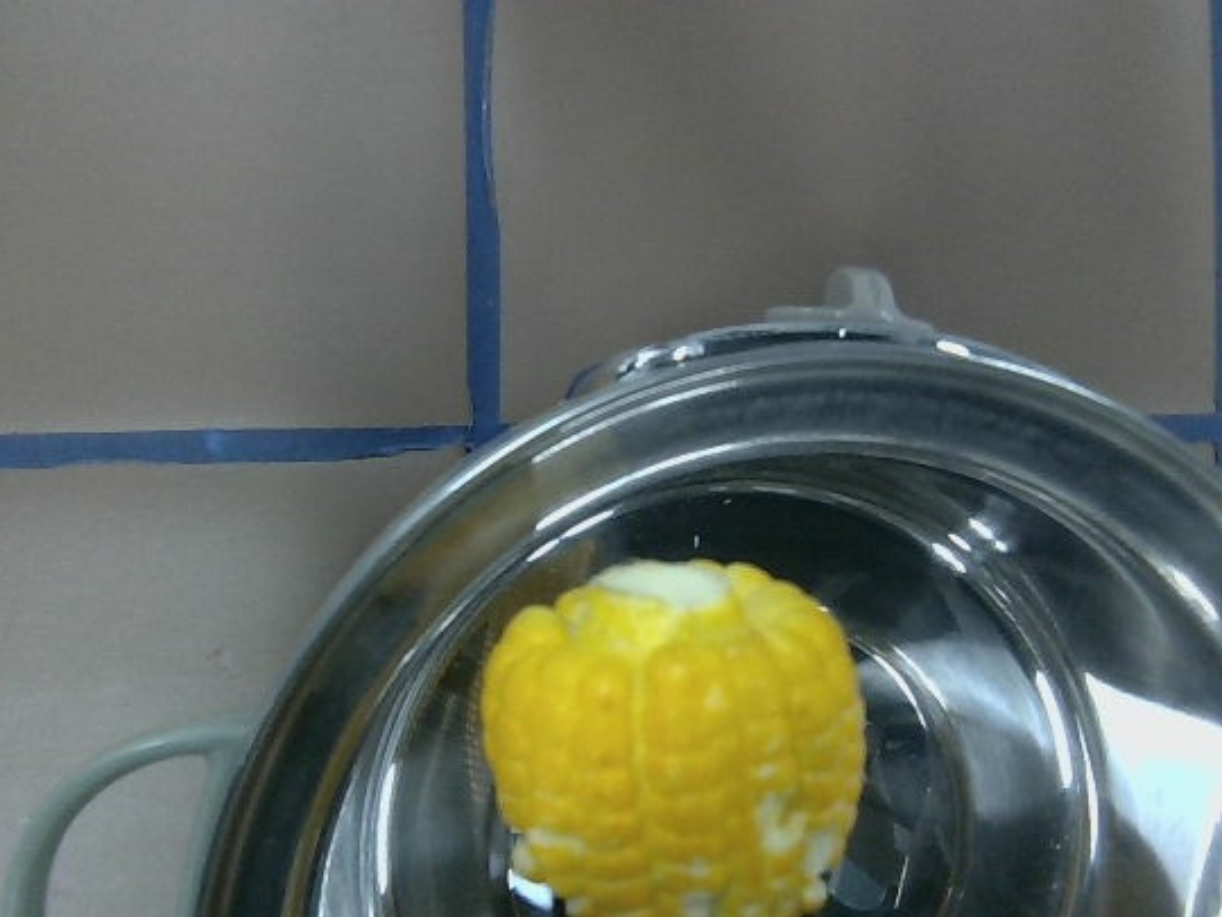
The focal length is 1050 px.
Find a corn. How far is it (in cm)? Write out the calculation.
Position in the image: (673, 712)
Edges: (508, 823), (852, 823)
Span in pixels = 852 − 508 = 344 px
Real span ≈ 4.5 cm
Distance from the camera = focal length × real span ÷ span in pixels = 1050 × 4.5 ÷ 344 = 13.7 cm
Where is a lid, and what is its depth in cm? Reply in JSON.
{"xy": [1076, 616], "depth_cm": 23.3}
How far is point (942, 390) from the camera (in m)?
0.187
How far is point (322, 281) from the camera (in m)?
0.302
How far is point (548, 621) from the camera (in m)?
0.144
